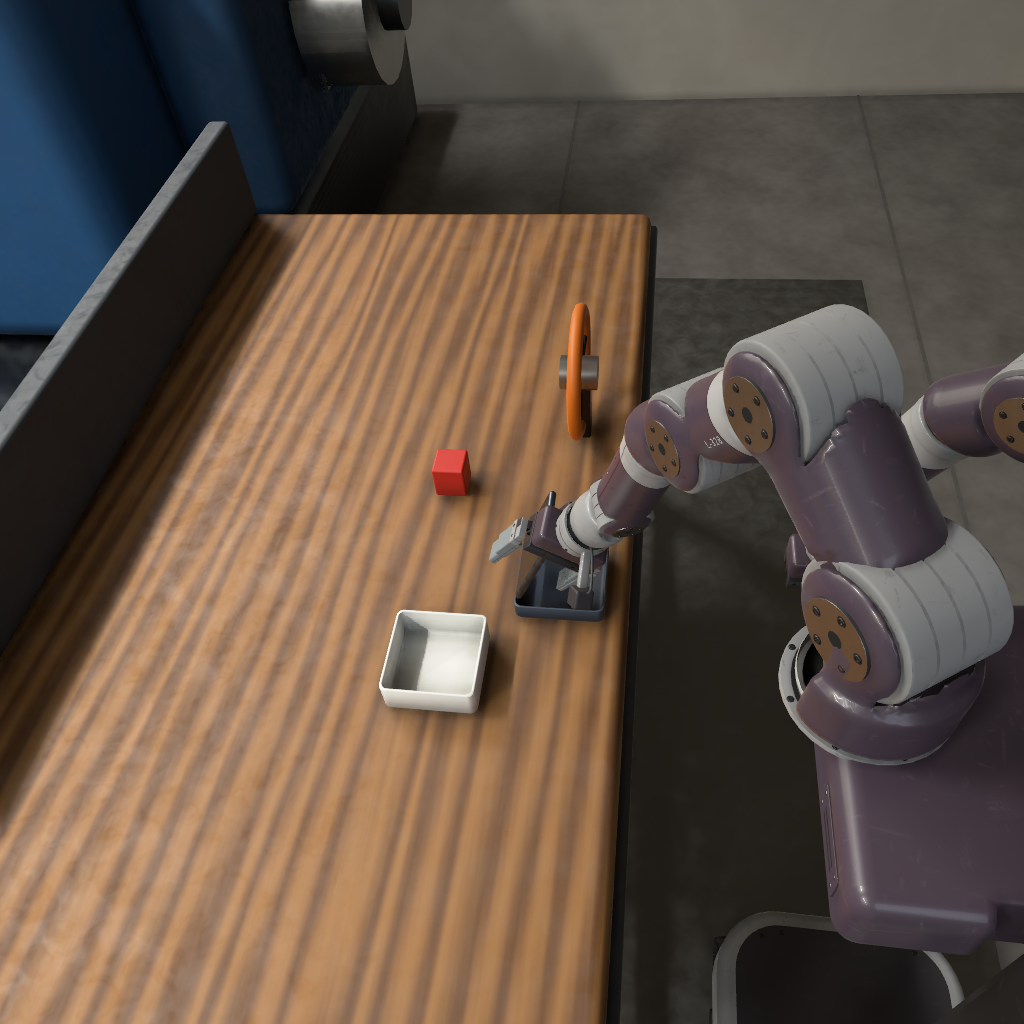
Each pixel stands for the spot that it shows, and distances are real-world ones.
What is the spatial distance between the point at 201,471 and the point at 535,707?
2.459 feet

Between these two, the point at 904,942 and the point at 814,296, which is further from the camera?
the point at 814,296

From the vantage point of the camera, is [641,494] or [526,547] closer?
[641,494]

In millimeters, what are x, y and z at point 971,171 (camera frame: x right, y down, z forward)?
(1814, -1344, 3509)

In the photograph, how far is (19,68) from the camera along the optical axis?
1.871 m

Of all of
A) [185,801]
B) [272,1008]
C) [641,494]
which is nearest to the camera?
[641,494]

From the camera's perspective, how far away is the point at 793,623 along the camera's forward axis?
223.0cm

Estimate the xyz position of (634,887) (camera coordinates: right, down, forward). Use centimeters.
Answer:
(25.5, 78.1, 185.0)

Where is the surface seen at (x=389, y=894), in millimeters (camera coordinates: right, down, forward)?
(-146, 455, 1058)

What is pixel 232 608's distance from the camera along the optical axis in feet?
4.436

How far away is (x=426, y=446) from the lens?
1.545 metres

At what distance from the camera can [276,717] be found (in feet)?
4.018

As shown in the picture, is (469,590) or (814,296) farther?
(814,296)

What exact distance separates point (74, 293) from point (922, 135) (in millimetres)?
3336

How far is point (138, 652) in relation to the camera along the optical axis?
1.313m

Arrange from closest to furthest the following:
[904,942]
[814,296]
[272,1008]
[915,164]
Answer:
[904,942], [272,1008], [814,296], [915,164]

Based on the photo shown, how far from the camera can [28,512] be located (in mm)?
1366

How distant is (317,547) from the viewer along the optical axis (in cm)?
141.7

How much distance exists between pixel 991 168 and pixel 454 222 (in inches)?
103.17

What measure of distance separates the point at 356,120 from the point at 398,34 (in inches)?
28.11

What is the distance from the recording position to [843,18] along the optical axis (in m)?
3.752

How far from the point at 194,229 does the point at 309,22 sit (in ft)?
3.049

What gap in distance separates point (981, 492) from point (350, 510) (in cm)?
185.8
